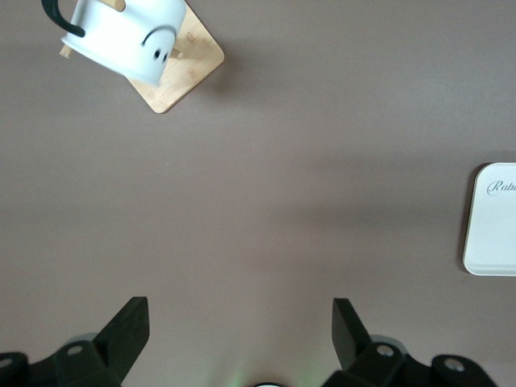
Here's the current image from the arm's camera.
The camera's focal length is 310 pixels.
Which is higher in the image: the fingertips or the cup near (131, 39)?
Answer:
the cup near (131, 39)
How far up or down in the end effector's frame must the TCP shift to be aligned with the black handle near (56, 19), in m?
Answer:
up 0.189
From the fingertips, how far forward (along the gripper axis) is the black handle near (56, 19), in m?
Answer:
0.087
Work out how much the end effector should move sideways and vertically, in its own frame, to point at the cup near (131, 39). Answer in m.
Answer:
left 0.096, up 0.183
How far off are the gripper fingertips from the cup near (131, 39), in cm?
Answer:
23.3
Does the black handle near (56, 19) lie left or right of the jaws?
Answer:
left
